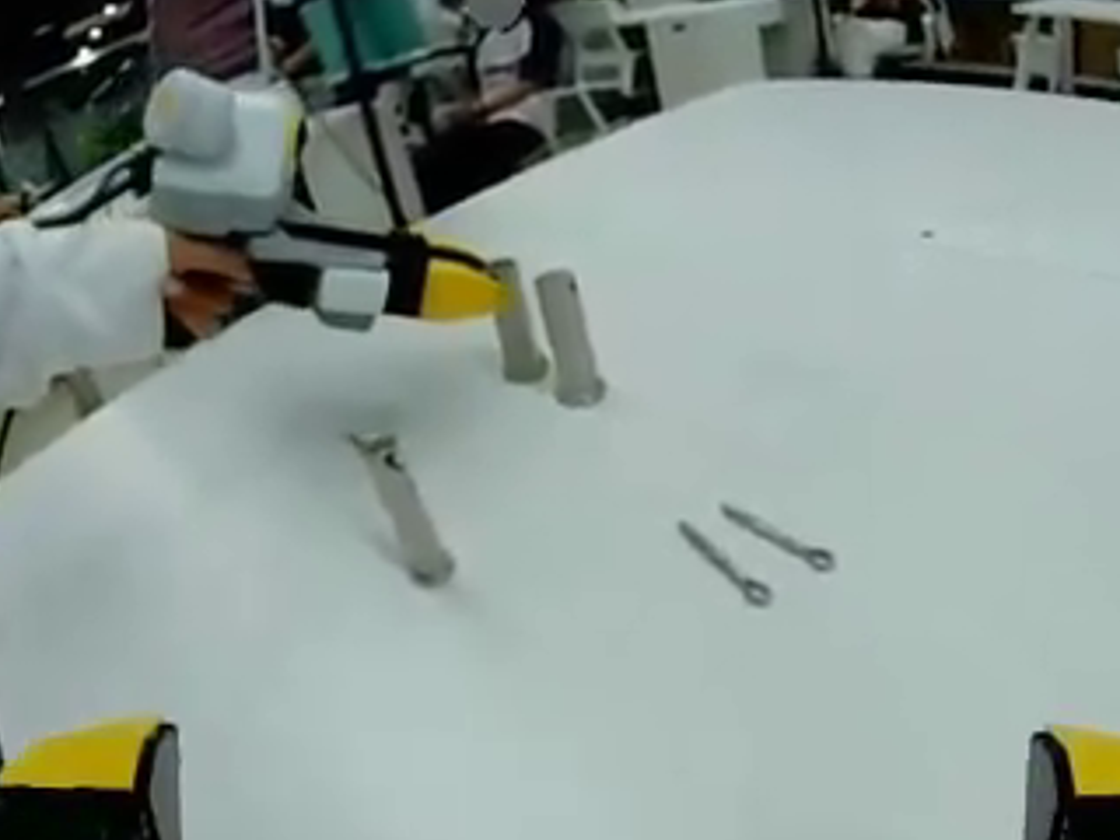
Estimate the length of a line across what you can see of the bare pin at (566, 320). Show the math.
Actual size ≈ 6.7 cm
Edge pixels: (557, 272), (583, 407)
Size in pixels = √((583 − 557)² + (407 − 272)²) = 137 px
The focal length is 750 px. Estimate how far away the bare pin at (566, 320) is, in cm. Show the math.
Distance = focal length × actual size ÷ size in pixels = 750 × 6.7 ÷ 137 = 36.7 cm
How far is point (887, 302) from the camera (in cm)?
38.7
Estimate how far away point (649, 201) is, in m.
0.622
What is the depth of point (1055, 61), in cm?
354.8
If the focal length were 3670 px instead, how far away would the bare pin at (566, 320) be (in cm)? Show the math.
Distance = focal length × actual size ÷ size in pixels = 3670 × 6.7 ÷ 137 = 179.5 cm
